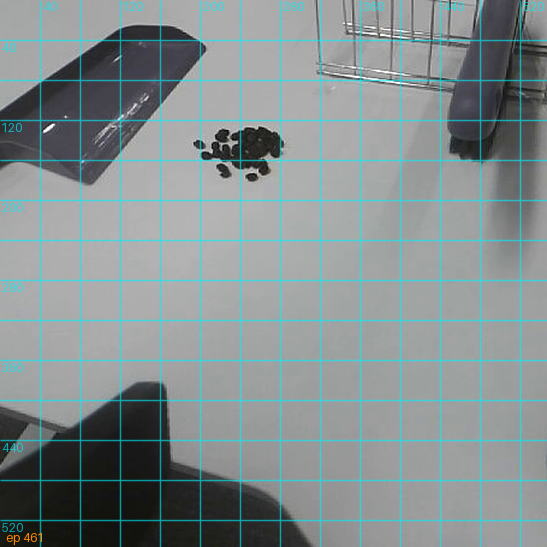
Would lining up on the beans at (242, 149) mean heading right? no
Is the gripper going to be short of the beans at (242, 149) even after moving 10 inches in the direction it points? yes
